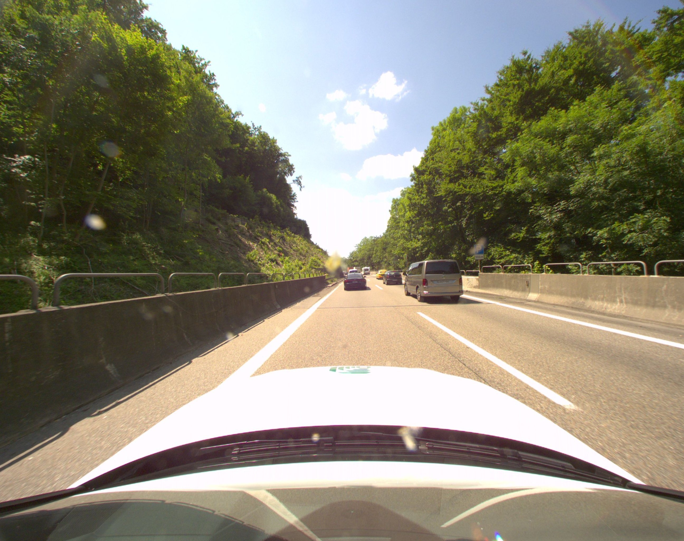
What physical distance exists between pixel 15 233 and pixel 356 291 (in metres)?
23.3

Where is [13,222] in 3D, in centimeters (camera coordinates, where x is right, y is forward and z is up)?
(-2345, 1803, 321)

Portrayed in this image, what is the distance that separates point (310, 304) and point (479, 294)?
9.59 m

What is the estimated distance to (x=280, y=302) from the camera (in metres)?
11.7

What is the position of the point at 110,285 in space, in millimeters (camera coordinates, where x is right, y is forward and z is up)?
(-14465, 15692, -997)

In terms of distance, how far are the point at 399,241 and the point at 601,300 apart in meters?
43.2

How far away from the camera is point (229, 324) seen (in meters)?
6.85

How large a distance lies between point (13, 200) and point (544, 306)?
35.7 metres

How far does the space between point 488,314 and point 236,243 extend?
33.2 m

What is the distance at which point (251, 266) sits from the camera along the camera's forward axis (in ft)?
88.6

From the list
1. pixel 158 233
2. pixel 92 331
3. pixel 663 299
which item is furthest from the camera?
pixel 158 233

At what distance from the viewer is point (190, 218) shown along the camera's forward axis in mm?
30723

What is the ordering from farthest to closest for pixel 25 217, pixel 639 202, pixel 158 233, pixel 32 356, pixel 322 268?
pixel 322 268 > pixel 158 233 > pixel 25 217 > pixel 639 202 > pixel 32 356

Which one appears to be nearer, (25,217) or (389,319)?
(389,319)

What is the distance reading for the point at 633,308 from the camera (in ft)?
23.2

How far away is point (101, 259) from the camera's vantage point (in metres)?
17.0

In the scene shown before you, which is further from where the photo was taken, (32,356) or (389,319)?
(389,319)

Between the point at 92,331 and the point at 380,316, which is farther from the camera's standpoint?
the point at 380,316

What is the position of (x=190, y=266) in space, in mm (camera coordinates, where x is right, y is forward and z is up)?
(-13042, 21354, 199)

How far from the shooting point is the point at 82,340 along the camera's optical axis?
3.19m

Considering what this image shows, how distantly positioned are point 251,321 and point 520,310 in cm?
917

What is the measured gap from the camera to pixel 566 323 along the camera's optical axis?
22.4 ft

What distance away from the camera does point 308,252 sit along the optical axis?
5893cm
